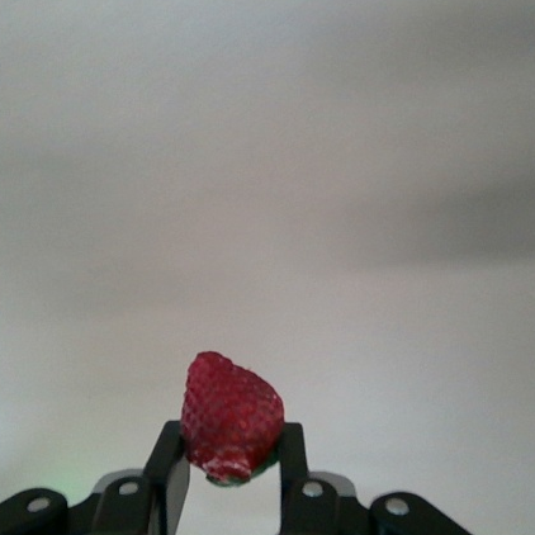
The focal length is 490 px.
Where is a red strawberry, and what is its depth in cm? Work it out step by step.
Position in the image: (232, 416)
Endpoints: (222, 483), (240, 368)
Size in pixels = √((240 - 222)² + (483 - 368)²) = 116 px
Physical size ≈ 3.4 cm
Depth = focal length × physical size / size in pixels = 490 × 3.4 / 116 = 14.4 cm
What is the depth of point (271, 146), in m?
0.294
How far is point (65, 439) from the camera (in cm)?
51.2
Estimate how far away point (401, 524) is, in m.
0.103
